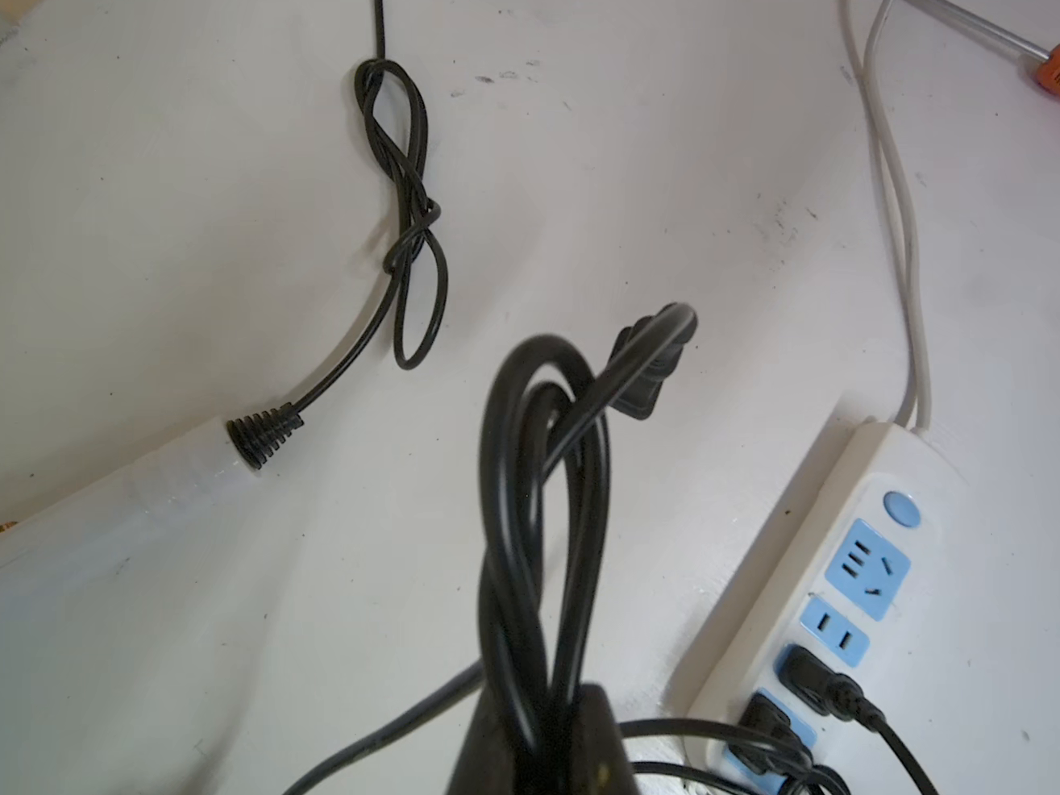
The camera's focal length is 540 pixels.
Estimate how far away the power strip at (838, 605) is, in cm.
25.4
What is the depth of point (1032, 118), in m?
0.349
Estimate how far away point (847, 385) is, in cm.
30.6
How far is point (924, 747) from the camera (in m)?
0.277
